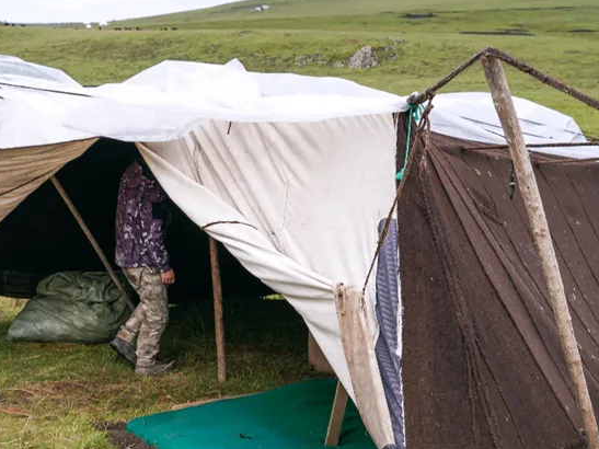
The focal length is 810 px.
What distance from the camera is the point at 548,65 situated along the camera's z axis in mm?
42580

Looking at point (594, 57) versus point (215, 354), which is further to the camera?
point (594, 57)

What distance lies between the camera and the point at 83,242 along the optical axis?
755 cm

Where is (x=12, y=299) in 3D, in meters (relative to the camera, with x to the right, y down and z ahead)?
(-3.14, 0.82, 8.87)

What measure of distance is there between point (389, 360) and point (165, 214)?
105 inches

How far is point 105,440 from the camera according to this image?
202 inches

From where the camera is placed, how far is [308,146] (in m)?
5.18

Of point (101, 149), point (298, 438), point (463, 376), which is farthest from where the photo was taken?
point (101, 149)

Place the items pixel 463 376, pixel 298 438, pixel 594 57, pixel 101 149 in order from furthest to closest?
pixel 594 57
pixel 101 149
pixel 298 438
pixel 463 376

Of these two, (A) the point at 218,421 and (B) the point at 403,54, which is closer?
(A) the point at 218,421

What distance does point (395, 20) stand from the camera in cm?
7612

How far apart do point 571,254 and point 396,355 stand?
1673 millimetres

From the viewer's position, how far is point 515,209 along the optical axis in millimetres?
5003

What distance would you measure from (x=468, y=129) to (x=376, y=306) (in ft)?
4.95

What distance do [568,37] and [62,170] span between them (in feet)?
181

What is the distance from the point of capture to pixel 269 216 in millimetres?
5264

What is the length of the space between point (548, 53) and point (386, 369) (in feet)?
152

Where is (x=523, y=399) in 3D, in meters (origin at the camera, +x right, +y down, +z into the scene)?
(1.10, 0.85, 3.99)

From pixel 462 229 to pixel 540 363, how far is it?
815 mm

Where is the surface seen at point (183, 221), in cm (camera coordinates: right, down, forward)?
(-107, -3, 745)

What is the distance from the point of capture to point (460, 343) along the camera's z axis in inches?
161

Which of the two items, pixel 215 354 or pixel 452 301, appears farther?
pixel 215 354

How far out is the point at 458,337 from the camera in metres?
4.10
